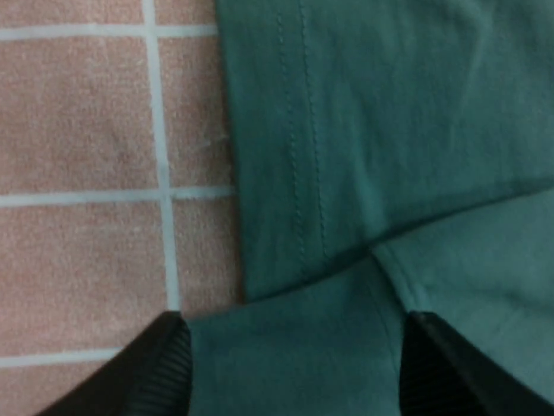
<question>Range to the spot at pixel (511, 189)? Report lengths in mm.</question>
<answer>144 mm</answer>
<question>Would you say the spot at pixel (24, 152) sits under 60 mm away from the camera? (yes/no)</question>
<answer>no</answer>
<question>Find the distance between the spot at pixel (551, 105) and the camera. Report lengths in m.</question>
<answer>0.145 m</answer>
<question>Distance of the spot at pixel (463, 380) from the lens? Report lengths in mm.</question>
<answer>85 mm</answer>
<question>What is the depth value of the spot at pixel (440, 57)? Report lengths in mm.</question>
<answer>142 mm</answer>
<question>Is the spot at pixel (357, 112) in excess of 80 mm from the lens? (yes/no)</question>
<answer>yes</answer>
